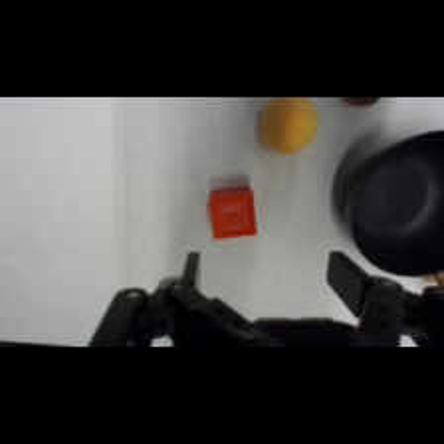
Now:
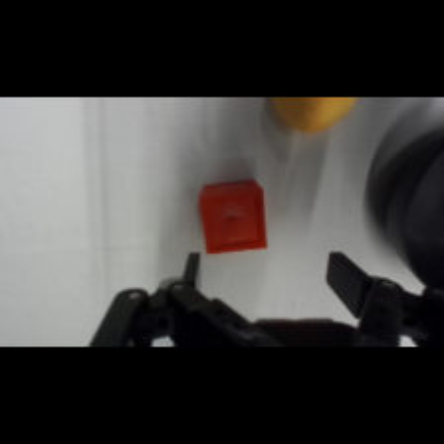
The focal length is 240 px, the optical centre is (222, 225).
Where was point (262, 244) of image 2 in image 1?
[253, 232]
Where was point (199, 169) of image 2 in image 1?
[208, 178]
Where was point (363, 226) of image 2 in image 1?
[330, 222]
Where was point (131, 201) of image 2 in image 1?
[157, 201]
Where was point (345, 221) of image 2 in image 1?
[317, 217]
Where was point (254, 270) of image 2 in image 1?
[248, 254]
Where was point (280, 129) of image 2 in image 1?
[267, 150]
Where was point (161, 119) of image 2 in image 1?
[181, 142]
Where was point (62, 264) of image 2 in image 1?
[102, 248]
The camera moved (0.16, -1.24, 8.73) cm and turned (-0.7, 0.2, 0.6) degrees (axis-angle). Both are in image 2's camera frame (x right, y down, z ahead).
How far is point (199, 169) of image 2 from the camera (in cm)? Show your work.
In image 1: (208, 178)
Lens distortion: small
Corrected for the turn = (208, 178) rotated by (0.7, -0.2, -0.6) degrees = (207, 175)
Shift in x = 207 - 199 = 8 px, too small to triangulate
Depth by eye ≈ 24.2 cm
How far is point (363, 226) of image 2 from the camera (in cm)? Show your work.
In image 1: (330, 222)
Lens distortion: small
Corrected for the turn = (330, 222) rotated by (0.7, -0.2, -0.6) degrees = (329, 218)
Shift in x = 329 - 363 = -34 px
Pixels from centre = 329 - 222 = 107 px
Depth = (focal length * move right - pixels from centre * move ahead) / shift = (240 * 0.16 - 107 * 8.73) / (-34) = (38.4 - 934.11) / (-34) = -895.71 / (-34) = 26.3 cm
